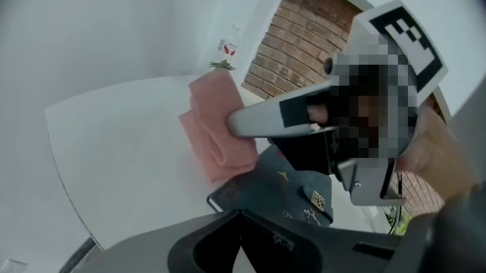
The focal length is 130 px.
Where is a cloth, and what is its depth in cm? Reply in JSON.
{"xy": [224, 154], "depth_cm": 12.5}
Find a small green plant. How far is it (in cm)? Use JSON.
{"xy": [222, 65], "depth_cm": 37.6}
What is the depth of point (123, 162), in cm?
10.3
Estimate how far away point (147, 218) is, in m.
0.082
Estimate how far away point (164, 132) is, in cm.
15.8
